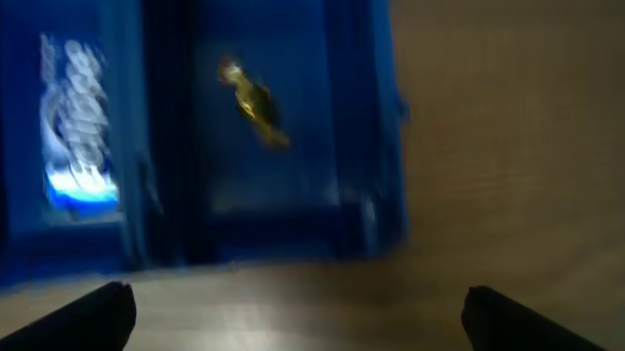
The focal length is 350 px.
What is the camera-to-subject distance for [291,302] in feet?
0.686

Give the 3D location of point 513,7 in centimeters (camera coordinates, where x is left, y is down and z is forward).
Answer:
(-13.7, -11.5, 24.5)

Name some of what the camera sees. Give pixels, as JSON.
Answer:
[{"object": "gold candy", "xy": [253, 102]}, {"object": "blue candy", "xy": [72, 120]}]

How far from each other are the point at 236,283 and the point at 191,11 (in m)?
0.162

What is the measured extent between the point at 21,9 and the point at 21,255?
13.4 centimetres

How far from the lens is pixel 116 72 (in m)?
0.125

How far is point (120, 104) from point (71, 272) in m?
0.093

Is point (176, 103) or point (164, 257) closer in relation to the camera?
point (164, 257)

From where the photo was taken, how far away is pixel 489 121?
0.776ft

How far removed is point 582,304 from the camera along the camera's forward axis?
0.238m

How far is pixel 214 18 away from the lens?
0.681 feet

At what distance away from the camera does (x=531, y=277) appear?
0.234 m

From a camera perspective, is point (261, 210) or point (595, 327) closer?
point (261, 210)

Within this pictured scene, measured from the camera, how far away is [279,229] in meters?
0.195

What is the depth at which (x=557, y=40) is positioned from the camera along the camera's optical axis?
249mm

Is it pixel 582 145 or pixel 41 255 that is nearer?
pixel 41 255

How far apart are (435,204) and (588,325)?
0.437 feet

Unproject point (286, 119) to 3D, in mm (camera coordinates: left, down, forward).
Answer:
(16, -33, 211)
